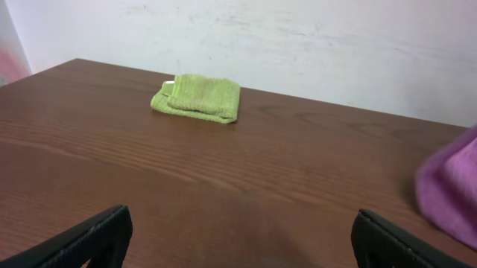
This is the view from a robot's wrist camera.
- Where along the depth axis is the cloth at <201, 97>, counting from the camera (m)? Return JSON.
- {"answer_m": 0.482}
